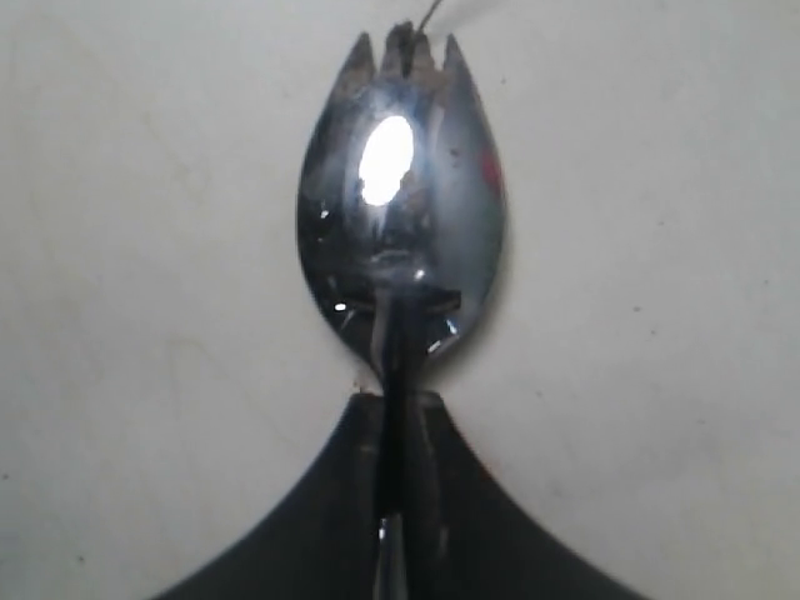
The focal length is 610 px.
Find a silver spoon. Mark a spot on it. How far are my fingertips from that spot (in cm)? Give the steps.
Where the fingertips would meet: pixel (395, 436), depth ~ 12.0 cm
Silver spoon: pixel (401, 196), depth ~ 11.4 cm
Ahead = object depth - fingertip depth = 11.4 - 12.0 = -0.6 cm
Right of the fingertips ~ 0.1 cm
Down from the fingertips ~ -4.6 cm
Straight-line distance = sqrt(ahead**2 + right**2 + down**2) = sqrt((-0.6)**2 + 0.1**2 + (-4.6)**2) = 4.6 cm
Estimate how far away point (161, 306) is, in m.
0.128
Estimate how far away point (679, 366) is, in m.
0.124
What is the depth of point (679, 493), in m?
0.127
